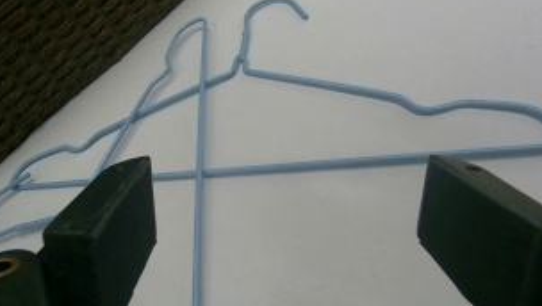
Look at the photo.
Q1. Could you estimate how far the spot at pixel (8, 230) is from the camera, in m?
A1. 0.279 m.

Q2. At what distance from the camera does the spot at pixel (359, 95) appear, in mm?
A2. 271 mm.

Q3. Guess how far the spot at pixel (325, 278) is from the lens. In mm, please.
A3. 200 mm.

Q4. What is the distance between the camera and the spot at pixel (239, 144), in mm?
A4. 274 mm.

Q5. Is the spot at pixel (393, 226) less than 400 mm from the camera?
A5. Yes.

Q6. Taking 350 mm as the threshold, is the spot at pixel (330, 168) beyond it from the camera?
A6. No.

